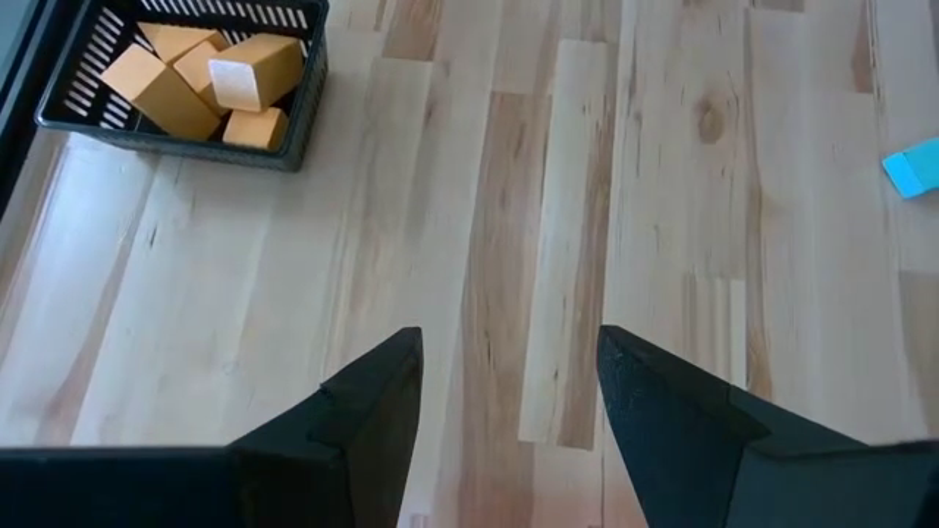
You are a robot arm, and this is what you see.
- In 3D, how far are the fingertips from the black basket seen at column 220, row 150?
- 250 mm
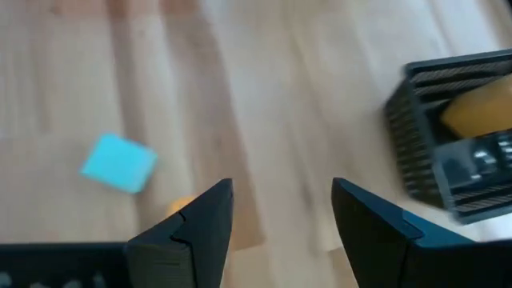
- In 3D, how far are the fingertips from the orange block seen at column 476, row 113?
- 200 mm
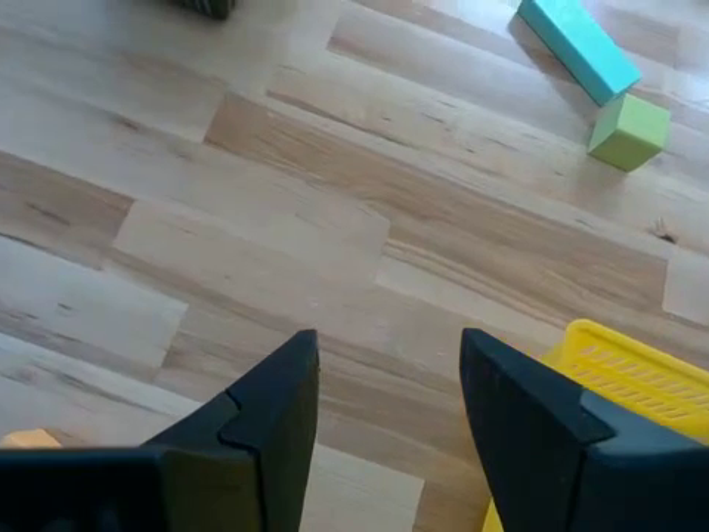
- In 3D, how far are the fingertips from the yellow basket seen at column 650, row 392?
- 199 mm
